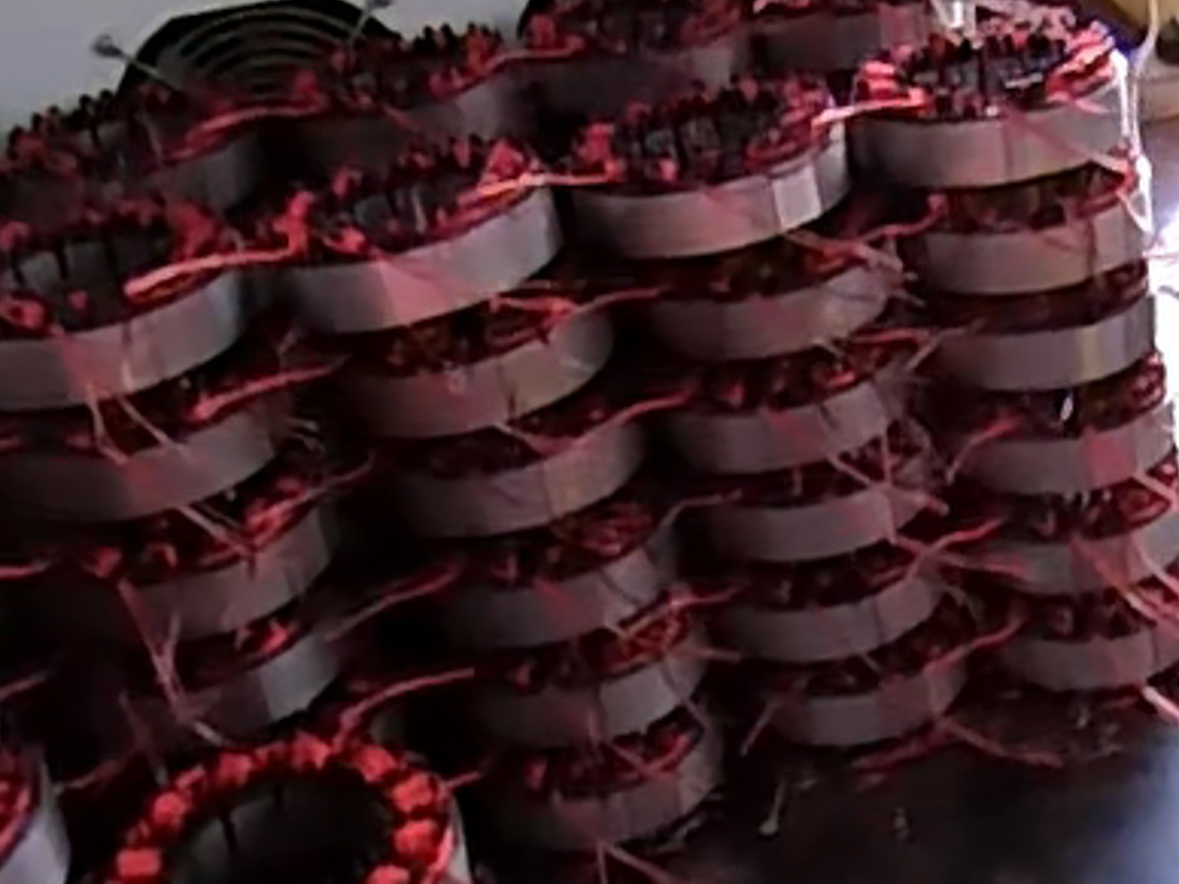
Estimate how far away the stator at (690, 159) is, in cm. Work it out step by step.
Endpoints: (571, 210), (844, 140)
Physical size ≈ 9.0 cm
Size in the image = √((844 − 571)² + (210 − 140)²) = 282 px
Focal length ≈ 1740 px
Depth = focal length × physical size / size in the image = 1740 × 9.0 / 282 = 55.5 cm
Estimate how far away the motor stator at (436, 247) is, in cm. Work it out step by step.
Endpoints: (280, 276), (553, 197)
Physical size ≈ 8.7 cm
Size in the image = √((553 − 280)² + (276 − 197)²) = 284 px
Depth = focal length × physical size / size in the image = 1740 × 8.7 / 284 = 53.3 cm
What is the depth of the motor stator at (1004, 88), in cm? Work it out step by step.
Endpoints: (849, 131), (1126, 75)
Physical size ≈ 9.3 cm
Size in the image = √((1126 − 849)² + (131 − 75)²) = 283 px
Depth = focal length × physical size / size in the image = 1740 × 9.3 / 283 = 57.2 cm
